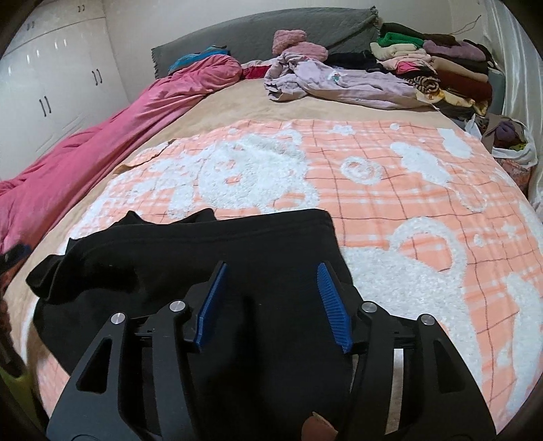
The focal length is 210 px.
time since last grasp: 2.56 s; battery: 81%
What's the distance between the orange-and-white blanket at (424, 190) and the spot at (316, 189)? Answer: roughly 15.7 centimetres
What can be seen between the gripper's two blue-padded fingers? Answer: Black fabric
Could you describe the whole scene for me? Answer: This is a bedroom with a bed covered by an orange-and-white patterned spread, with a large piece of black clothing laid out on it. Folded clothes and fabrics are piled at the far end near a grey headboard, and a long pink cloth drapes along the left side. A black gripper with blue pads reaches in from the bottom, and white cupboards stand at the back left.
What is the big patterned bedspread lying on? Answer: The patterned bedspread is lying on a bed.
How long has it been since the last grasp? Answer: 2.56 s
Please tell me the depth of the orange-and-white blanket at (424, 190) as seen from the camera. Answer: roughly 23.1 centimetres
